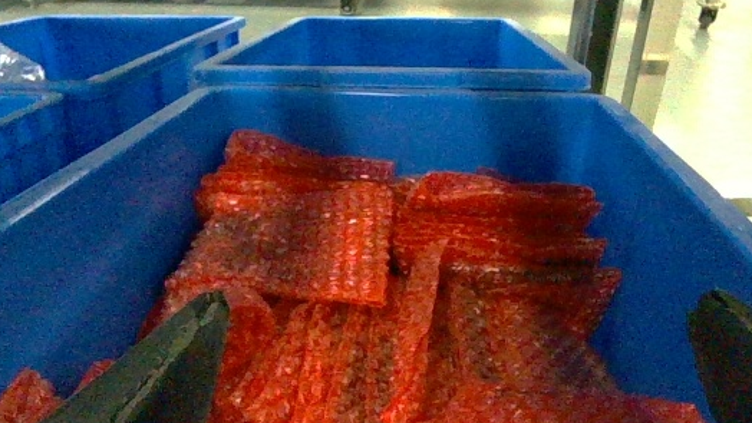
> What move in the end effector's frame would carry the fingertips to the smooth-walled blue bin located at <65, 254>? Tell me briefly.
It's 0.185 m left, 0.111 m down and 0.156 m forward.
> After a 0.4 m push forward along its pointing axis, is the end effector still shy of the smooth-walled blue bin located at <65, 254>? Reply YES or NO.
NO
